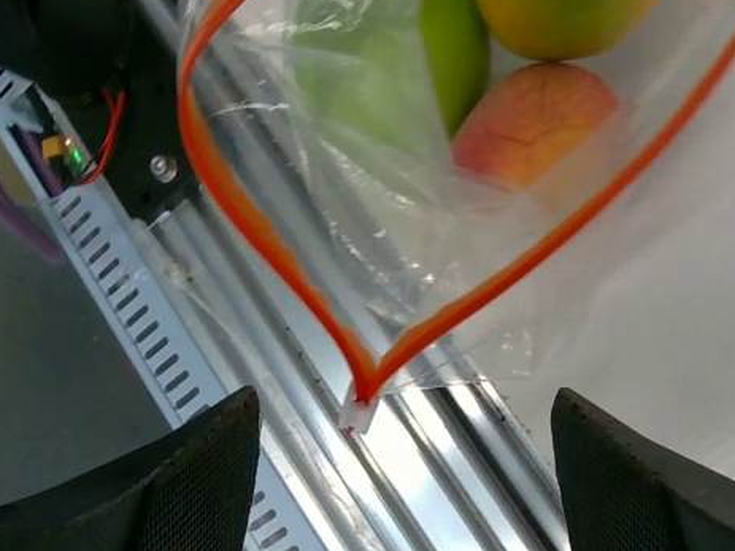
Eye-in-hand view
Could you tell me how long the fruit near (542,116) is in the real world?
~0.064 meters
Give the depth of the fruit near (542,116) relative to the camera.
~0.240 meters
